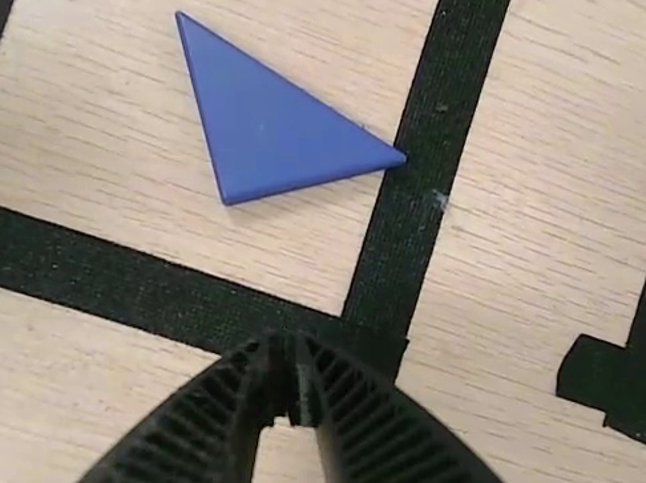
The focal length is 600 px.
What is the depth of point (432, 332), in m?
0.16
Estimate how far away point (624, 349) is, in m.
0.17
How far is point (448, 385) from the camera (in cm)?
16.1
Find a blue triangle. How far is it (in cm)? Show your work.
Pixel: (267, 126)
Opposite edges: (220, 195), (293, 83)
Size in the image = √((293 - 220)² + (195 - 83)²) = 134 px
Real size ≈ 3.3 cm
Distance = focal length × real size / size in the image = 600 × 3.3 / 134 = 14.8 cm
